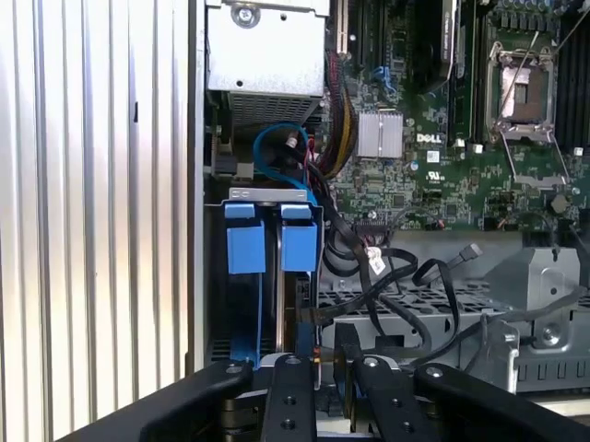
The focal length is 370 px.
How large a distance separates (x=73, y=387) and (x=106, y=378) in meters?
0.031

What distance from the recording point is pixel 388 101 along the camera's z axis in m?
0.350

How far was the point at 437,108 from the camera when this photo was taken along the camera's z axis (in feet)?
1.174

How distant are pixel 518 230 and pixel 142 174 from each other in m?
0.386

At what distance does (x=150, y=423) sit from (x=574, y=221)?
457 millimetres

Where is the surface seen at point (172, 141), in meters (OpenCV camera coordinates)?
(-0.118, -0.080, 0.347)

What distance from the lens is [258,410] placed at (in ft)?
0.330

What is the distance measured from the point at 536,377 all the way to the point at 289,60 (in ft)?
1.040

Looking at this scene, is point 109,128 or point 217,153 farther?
point 109,128

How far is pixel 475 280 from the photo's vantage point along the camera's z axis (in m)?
0.388

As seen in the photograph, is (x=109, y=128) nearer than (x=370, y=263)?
No

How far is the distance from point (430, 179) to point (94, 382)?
384mm

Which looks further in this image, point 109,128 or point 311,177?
point 109,128

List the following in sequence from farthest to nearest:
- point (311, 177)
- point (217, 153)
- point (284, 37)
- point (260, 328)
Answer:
point (311, 177)
point (260, 328)
point (217, 153)
point (284, 37)

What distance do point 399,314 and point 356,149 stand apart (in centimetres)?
15.6

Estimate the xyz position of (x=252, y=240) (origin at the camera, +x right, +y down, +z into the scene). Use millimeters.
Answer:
(-25, 9, 205)

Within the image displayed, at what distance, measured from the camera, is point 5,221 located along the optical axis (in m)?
0.324

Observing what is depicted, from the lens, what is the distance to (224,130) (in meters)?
0.231

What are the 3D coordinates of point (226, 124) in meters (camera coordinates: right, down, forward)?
(-0.044, -0.064, 0.232)

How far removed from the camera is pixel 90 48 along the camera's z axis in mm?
329

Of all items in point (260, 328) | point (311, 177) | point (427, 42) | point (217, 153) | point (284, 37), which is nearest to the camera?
point (284, 37)

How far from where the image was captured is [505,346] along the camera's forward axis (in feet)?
0.771

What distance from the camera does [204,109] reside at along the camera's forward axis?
19.1 centimetres
